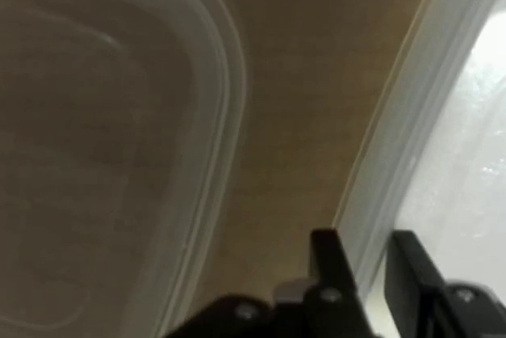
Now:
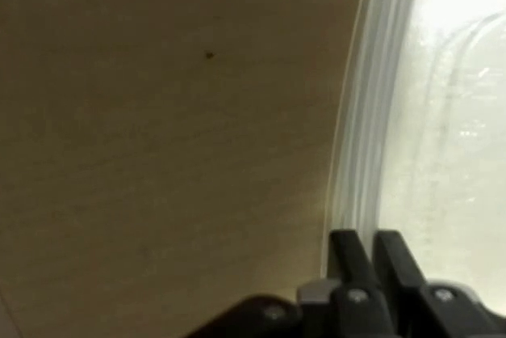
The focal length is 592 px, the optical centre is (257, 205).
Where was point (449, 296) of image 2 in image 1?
on the gripper
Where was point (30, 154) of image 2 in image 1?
out of view
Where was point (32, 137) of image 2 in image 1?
out of view
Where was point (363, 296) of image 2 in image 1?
on the gripper
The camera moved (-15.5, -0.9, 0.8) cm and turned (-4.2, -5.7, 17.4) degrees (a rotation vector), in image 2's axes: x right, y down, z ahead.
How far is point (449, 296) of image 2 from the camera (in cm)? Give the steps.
Same point in image 1: it moves with the camera, so can't triangulate
Depth by eye ≈ 12.6 cm
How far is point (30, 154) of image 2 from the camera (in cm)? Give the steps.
Same point in image 1: out of view, so can't triangulate
Depth by eye ≈ 22.8 cm
